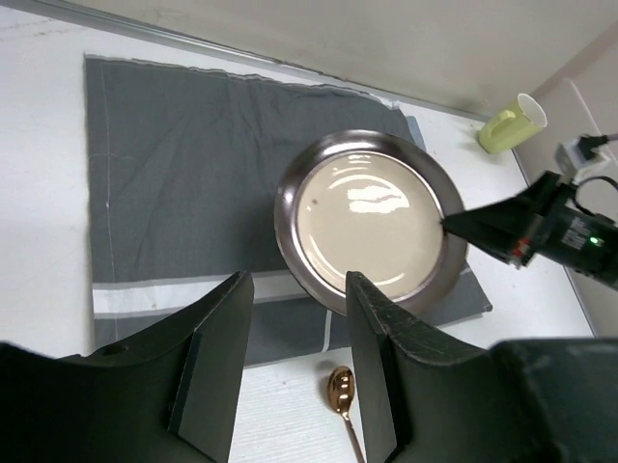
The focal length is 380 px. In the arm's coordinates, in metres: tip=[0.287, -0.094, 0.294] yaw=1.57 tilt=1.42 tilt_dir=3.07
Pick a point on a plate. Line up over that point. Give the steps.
Plate: pixel (363, 200)
Where the gripper would land: (186, 379)
Offset right in the image ≈ 0.152 m
Offset up in the image ≈ 0.191 m
Image right, in the arm's axes = (cos(yaw), sin(yaw)) = (cos(1.57), sin(1.57)) = (0.001, 1.000)
Image up, in the arm's axes = (-sin(yaw), cos(yaw)) = (-1.000, 0.001)
Move = offset right × image right + offset up × image up = 0.152 × (0.001, 1.000) + 0.191 × (-1.000, 0.001) = (-0.191, 0.152) m
Goal = tip + move = (0.287, -0.094) + (-0.191, 0.152) = (0.096, 0.058) m
Length of the move = √((-0.191)² + 0.152²) = 0.244 m
Already lined up (within 0.02 m)? 0.244 ≥ 0.02, so no
